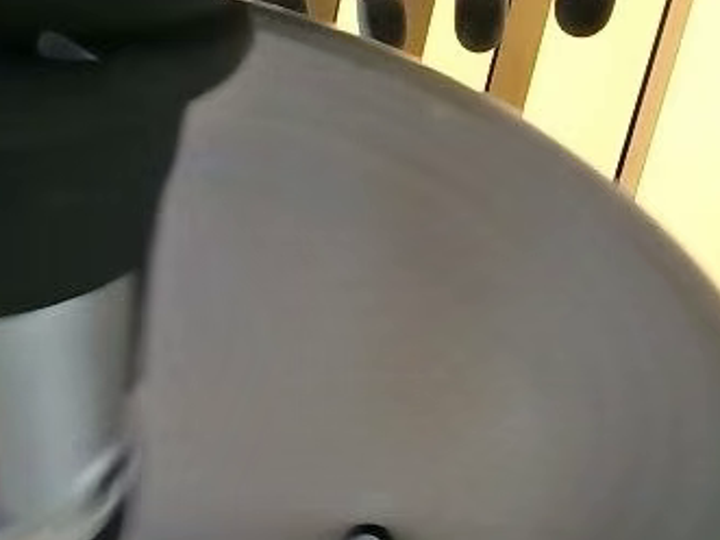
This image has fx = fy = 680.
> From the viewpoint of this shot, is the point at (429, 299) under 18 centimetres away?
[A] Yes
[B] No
A
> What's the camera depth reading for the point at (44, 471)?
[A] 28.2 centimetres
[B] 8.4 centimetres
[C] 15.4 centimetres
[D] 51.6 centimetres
B
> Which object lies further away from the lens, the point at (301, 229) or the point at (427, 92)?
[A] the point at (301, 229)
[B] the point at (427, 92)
A
